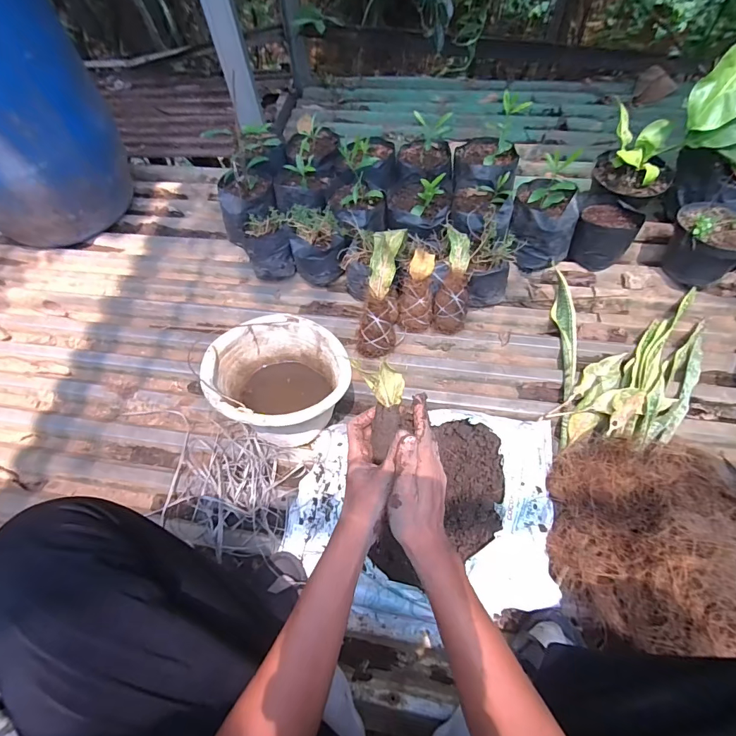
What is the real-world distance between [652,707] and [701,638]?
24.0 cm

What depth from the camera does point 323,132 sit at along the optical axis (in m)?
1.117

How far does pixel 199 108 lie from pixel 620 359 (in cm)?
167.6

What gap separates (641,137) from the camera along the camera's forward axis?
90.5 centimetres

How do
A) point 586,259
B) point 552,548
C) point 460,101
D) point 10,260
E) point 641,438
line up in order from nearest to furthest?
1. point 552,548
2. point 641,438
3. point 586,259
4. point 10,260
5. point 460,101

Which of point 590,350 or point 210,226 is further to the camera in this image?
point 210,226

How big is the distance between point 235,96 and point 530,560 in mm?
1292

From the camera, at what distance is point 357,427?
494 mm

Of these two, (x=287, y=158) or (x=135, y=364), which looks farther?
(x=287, y=158)

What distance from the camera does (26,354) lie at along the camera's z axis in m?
0.964

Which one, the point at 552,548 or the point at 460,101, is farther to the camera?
the point at 460,101

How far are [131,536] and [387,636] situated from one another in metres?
0.438

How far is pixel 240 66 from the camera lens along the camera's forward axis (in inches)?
41.83

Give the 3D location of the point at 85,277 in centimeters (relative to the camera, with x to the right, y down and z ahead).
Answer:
(-76.4, -24.5, 109.8)

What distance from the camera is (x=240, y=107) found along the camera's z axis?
3.664ft

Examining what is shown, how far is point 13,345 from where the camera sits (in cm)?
98.2

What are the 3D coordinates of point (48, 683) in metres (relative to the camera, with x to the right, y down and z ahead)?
(-0.255, 0.252, 0.325)

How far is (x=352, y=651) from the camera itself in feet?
2.071

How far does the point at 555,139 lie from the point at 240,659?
1493mm

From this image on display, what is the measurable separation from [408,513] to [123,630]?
0.270m

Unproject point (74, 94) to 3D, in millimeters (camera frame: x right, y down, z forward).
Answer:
(-699, -650, 966)

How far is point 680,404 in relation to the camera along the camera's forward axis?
769mm

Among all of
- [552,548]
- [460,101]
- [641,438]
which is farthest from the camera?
[460,101]
